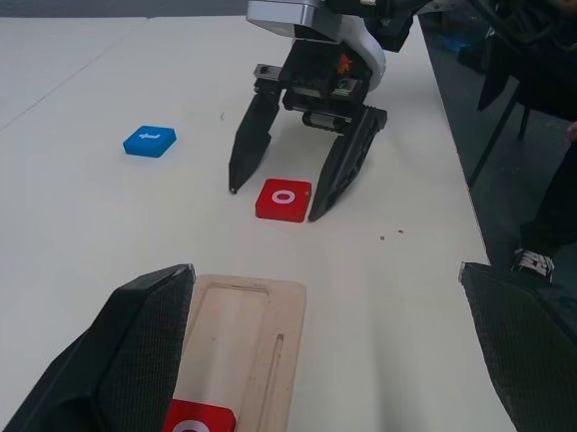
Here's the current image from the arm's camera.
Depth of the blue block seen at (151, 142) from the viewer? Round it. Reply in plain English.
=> Maybe 30 cm.
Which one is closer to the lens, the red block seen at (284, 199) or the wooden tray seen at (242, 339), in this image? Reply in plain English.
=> Should be the wooden tray.
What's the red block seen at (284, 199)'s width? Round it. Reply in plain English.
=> Best guess: 3 cm.
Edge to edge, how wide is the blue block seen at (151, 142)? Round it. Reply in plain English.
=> Roughly 3 cm.
